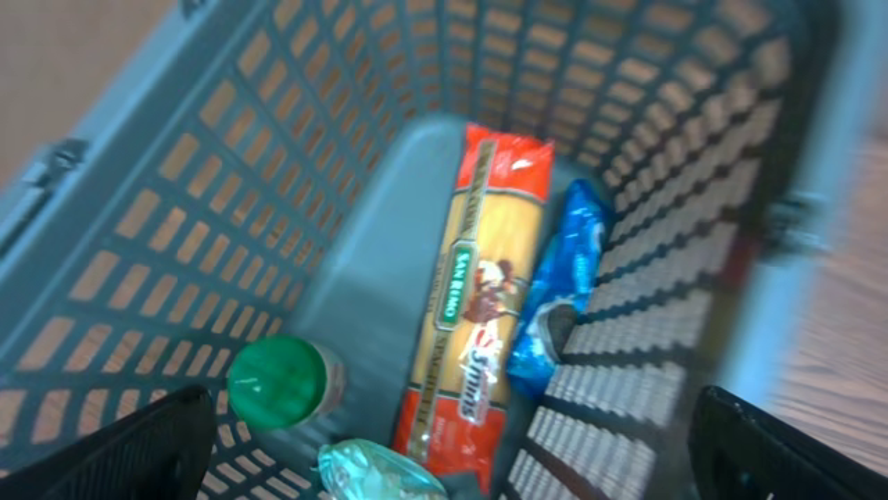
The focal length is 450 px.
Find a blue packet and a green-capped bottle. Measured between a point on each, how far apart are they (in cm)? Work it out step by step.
Blue packet: pixel (569, 264), depth ≈ 38.1 cm
Green-capped bottle: pixel (278, 382), depth ≈ 31.9 cm
Offset in the image plane ≈ 23.8 cm
Depth offset = 38.1 − 31.9 = 6.2 cm
Distance = √(offset in the image plane² + depth offset²) = √(23.8² + 6.2²) = 24.6 cm
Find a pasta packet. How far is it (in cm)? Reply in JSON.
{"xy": [472, 306], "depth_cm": 37.7}
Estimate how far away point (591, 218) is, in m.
0.389
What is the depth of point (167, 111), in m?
0.221
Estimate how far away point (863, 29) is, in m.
0.187
